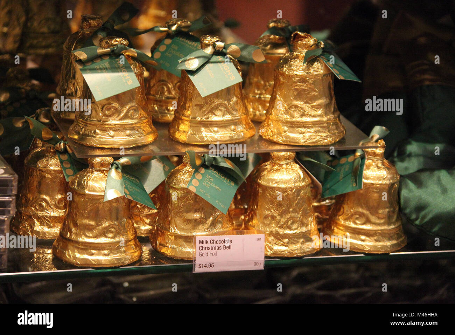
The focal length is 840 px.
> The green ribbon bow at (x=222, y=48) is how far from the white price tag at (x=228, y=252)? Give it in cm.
About 16.5 cm
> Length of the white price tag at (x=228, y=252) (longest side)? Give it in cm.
About 5.5 cm
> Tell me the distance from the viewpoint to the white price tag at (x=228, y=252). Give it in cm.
About 68.8 cm
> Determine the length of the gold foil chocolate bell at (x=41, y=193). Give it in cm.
About 11.0 cm
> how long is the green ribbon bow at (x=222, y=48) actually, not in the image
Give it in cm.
About 6.7 cm
